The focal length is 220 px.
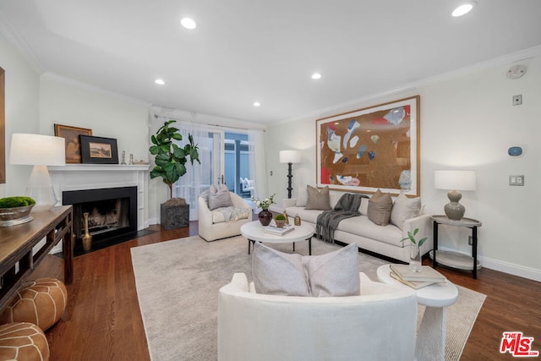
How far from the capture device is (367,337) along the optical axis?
0.78m

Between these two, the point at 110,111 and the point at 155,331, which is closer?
the point at 155,331

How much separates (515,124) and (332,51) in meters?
2.28

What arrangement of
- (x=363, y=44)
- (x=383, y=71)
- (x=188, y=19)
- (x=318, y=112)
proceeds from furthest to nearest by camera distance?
(x=318, y=112) → (x=383, y=71) → (x=363, y=44) → (x=188, y=19)

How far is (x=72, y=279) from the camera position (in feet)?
7.66

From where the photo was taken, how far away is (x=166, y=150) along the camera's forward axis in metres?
4.28

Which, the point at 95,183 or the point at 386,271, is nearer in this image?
the point at 386,271

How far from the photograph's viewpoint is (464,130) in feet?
9.45

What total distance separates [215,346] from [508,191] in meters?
3.52

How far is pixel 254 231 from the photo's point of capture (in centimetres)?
290

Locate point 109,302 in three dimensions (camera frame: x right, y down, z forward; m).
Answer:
(-1.50, 1.14, 2.03)

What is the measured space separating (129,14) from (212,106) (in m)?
2.74

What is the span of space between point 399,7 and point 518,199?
2.55 meters

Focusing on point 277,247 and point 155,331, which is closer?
point 155,331

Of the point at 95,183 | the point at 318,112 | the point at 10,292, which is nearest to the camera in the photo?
the point at 10,292

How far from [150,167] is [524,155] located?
582 cm

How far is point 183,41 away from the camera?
2266mm

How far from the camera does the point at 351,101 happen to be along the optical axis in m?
4.13

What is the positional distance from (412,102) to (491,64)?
89 cm

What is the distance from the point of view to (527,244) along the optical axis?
2461 mm

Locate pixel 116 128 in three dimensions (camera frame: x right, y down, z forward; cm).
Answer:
(-281, -95, 395)

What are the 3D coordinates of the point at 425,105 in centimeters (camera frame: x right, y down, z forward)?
(232, -112, 324)

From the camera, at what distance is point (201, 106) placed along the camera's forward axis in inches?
182
